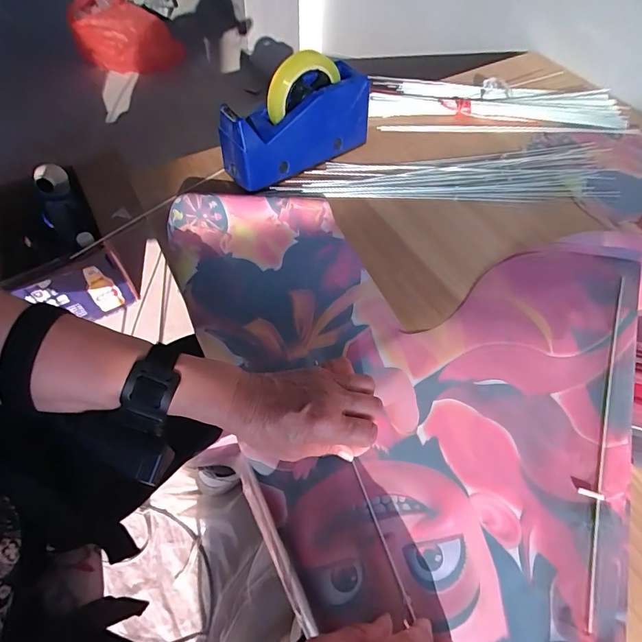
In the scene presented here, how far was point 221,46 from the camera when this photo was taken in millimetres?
1755

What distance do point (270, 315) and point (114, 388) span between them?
0.180 m

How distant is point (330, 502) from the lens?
0.340m

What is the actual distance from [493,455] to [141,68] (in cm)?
207.0

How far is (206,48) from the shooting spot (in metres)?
1.786

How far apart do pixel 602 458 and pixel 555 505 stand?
58mm

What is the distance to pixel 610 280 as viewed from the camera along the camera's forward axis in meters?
0.438

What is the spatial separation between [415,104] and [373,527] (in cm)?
59.4

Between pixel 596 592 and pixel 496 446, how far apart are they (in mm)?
118

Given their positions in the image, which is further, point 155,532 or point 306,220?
point 155,532

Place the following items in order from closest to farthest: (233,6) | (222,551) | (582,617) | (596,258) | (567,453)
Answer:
(582,617), (567,453), (596,258), (222,551), (233,6)

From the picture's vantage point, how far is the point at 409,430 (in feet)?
1.228

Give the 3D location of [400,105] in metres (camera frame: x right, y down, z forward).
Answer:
(0.122, -0.330, 0.631)

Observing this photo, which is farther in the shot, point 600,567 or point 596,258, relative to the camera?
point 596,258

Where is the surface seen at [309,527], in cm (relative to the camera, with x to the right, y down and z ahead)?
(-0.9, 16.6, 33.1)

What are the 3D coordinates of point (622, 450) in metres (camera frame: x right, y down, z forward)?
(0.255, 0.110, 0.349)

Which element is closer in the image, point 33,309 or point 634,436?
point 33,309

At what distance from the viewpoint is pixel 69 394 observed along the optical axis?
0.298 meters

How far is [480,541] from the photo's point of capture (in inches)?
12.82

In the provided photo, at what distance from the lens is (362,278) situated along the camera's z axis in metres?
0.469

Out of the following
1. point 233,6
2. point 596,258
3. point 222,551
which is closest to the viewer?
point 596,258

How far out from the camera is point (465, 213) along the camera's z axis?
1.740 ft

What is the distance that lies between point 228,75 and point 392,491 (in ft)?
6.134
